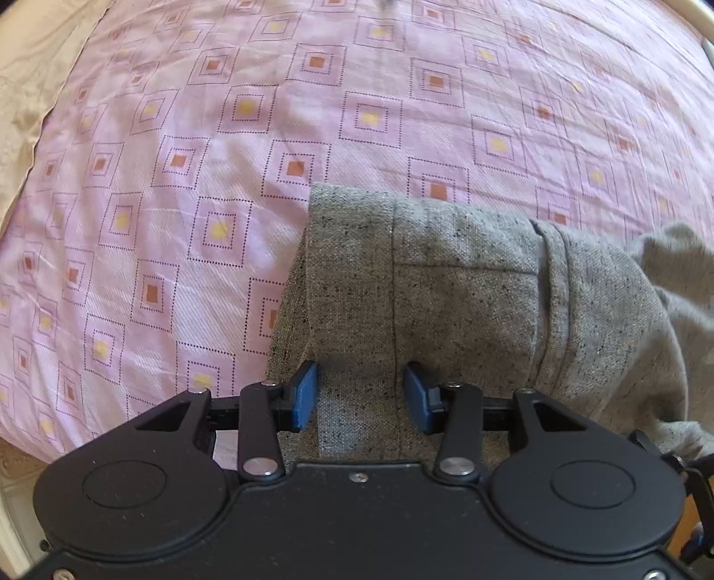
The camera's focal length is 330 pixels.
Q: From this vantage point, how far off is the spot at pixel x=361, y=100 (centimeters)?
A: 18.5
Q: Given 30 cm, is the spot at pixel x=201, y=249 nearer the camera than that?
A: Yes.
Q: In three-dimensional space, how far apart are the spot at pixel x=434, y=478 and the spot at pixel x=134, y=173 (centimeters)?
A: 23.7
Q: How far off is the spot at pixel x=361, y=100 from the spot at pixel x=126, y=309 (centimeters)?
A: 19.6
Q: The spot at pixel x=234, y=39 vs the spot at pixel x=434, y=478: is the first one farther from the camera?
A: Yes.
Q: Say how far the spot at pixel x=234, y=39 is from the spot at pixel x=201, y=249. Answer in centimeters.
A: 17.3
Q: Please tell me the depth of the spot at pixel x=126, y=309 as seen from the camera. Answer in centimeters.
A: 17.0
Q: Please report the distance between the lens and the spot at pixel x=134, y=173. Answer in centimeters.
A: 17.8
